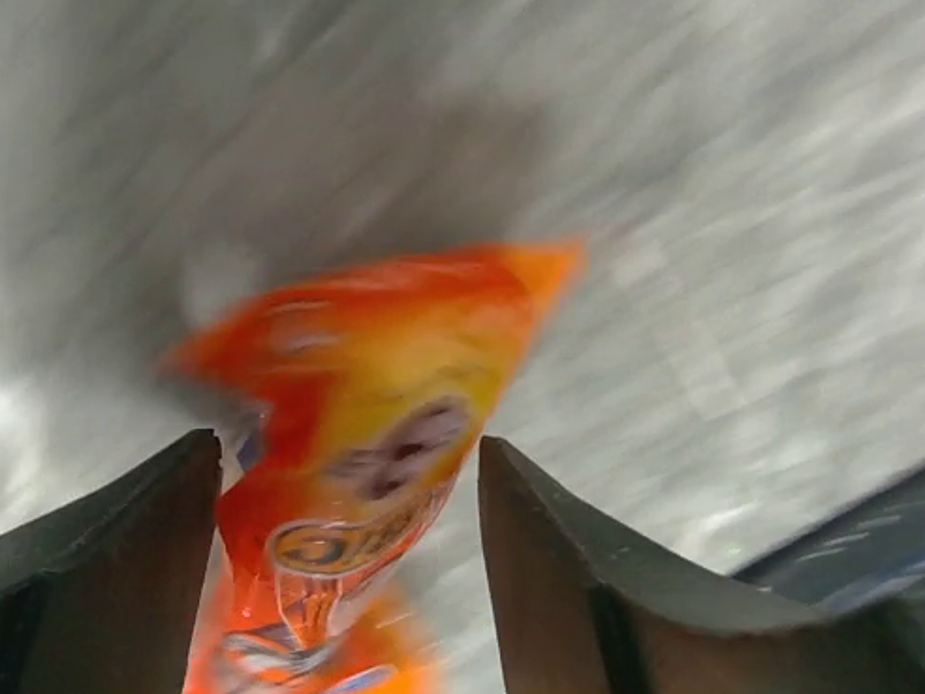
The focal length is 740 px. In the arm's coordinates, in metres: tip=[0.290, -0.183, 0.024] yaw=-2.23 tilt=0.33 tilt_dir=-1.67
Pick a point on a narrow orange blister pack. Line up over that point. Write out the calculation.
Narrow orange blister pack: at (343, 433)
Spot straight below the gripper: (348, 449)
Error right in the image ≈ -0.004 m
Error up in the image ≈ 0.022 m
Image right, in the arm's axes = (cos(yaw), sin(yaw)) = (cos(-2.23), sin(-2.23)) = (-0.612, -0.790)
Image up, in the arm's axes = (-sin(yaw), cos(yaw)) = (0.790, -0.612)
Move = error right * image right + error up * image up = -0.004 * (-0.612, -0.790) + 0.022 * (0.790, -0.612) = (0.020, -0.010) m
Goal = tip + move = (0.290, -0.183) + (0.020, -0.010) = (0.310, -0.193) m
Length of the move = sqrt(0.020^2 + (-0.010)^2) = 0.022 m
Lined up before the move (within 0.02 m)? 0.022 >= 0.02, so no
